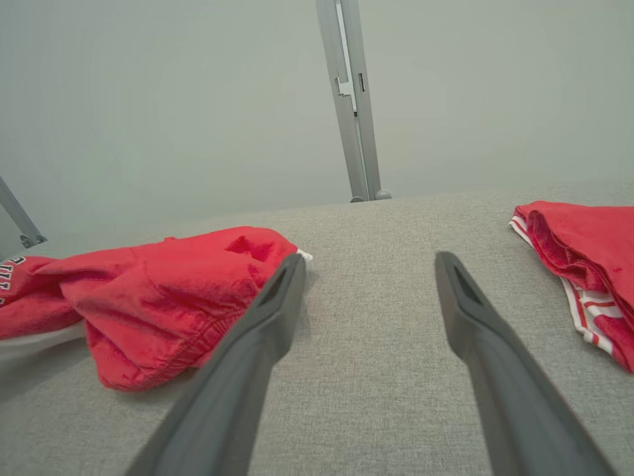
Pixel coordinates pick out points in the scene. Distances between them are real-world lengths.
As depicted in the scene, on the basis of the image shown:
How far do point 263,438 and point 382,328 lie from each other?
0.338ft

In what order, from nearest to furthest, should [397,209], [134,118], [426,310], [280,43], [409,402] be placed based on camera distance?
[409,402] → [426,310] → [397,209] → [280,43] → [134,118]

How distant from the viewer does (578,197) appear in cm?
34.1

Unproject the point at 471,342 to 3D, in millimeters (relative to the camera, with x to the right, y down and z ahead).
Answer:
(38, 26, 77)

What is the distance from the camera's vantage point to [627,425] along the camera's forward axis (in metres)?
0.148

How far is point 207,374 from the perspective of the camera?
0.071m

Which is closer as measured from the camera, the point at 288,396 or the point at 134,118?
the point at 288,396

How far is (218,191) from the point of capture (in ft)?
2.515

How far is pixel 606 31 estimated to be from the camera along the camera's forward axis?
41.7 centimetres

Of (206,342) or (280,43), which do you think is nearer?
(206,342)

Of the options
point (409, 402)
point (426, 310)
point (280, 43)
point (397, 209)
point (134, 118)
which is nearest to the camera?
point (409, 402)

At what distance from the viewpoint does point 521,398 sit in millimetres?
58

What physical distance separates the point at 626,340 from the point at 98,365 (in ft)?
1.136

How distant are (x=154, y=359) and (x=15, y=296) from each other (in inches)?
5.04

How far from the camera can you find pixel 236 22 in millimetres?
562

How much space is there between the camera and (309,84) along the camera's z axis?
586 millimetres

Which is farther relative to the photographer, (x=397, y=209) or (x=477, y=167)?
(x=477, y=167)

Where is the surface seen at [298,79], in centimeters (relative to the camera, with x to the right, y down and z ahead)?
(-3.3, -28.4, 58.6)

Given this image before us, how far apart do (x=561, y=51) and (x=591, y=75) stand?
6.3 cm

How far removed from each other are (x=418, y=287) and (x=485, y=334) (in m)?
0.197

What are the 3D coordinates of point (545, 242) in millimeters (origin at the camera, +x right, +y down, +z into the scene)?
(188, 4, 247)

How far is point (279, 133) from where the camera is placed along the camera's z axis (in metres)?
0.653

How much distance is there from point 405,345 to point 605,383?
4.72 inches
